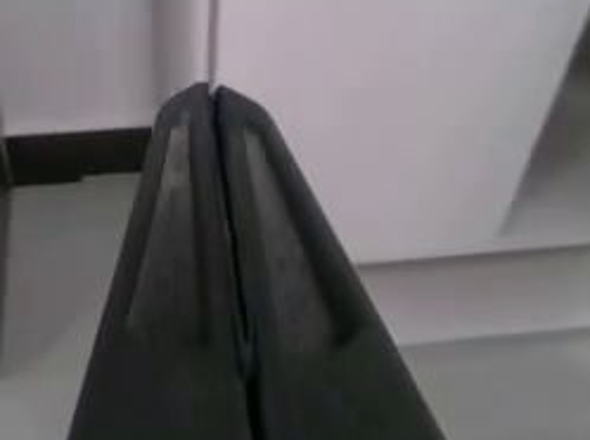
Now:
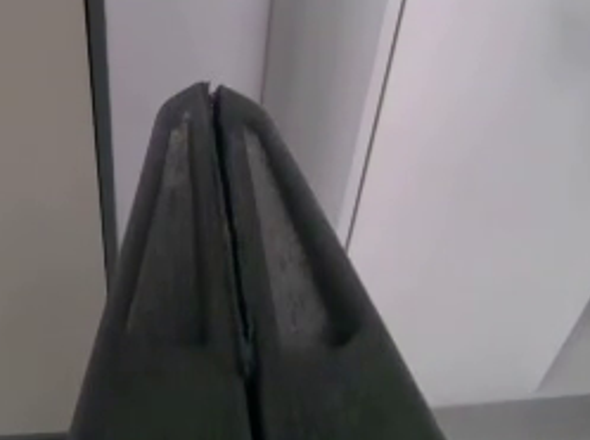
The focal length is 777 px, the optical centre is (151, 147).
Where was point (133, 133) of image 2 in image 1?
out of view
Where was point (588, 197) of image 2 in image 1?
out of view
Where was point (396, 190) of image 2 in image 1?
out of view
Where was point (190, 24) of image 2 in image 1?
out of view
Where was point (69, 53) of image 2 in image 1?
out of view
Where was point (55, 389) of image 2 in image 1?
out of view
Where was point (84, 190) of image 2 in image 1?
out of view
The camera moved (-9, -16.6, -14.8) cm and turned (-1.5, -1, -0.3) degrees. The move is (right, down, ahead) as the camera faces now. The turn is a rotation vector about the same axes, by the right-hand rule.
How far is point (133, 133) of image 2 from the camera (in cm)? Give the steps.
Same point in image 1: out of view, so can't triangulate
Estimated depth ~ 76.3 cm
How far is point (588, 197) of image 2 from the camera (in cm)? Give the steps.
Same point in image 1: out of view, so can't triangulate
Estimated depth ~ 52.6 cm
